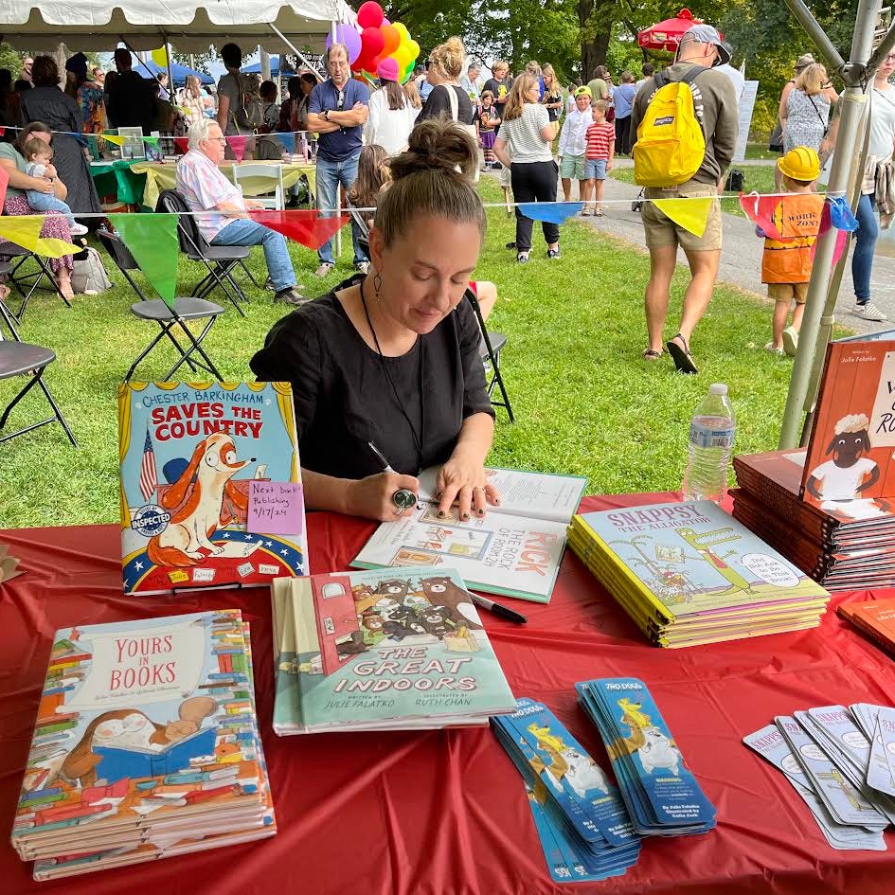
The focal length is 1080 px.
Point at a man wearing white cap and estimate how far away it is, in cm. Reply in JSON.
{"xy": [700, 184], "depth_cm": 495.2}
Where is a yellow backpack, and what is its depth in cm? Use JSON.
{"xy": [670, 134], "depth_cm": 478.6}
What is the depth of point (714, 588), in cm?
202.3
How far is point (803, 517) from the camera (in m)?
2.11
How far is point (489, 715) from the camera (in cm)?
180.3
